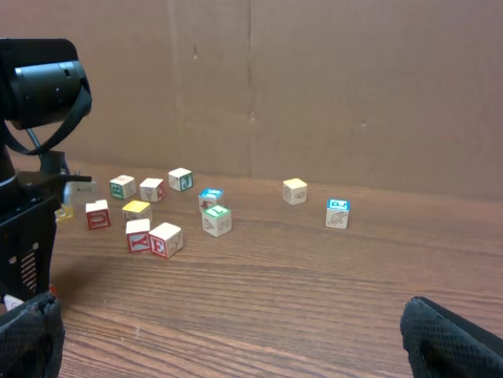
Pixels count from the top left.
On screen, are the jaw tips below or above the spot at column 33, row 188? below
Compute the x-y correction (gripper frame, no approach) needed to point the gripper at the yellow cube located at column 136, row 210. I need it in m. left 0.148 metres, down 0.156 metres
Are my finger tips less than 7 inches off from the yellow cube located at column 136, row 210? no
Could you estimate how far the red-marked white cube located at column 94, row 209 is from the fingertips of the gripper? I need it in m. 0.442 metres
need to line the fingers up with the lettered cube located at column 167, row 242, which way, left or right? left
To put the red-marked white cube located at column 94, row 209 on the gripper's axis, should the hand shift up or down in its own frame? down
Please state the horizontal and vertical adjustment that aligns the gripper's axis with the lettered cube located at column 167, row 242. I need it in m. left 0.091 metres, down 0.162 metres
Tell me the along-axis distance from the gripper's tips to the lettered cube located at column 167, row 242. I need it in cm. 27.8 centimetres
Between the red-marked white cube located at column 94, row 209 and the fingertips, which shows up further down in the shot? the fingertips
